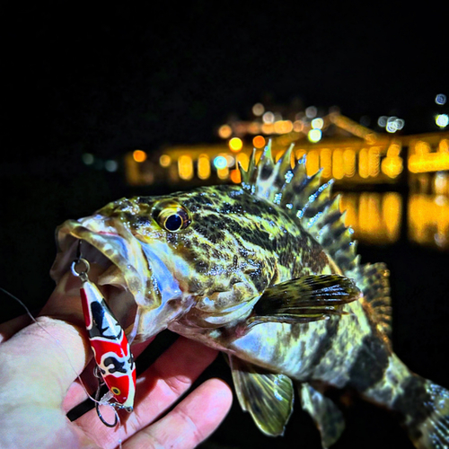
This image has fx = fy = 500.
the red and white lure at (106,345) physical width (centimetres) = 1
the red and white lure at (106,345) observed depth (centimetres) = 17
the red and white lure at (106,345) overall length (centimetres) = 5
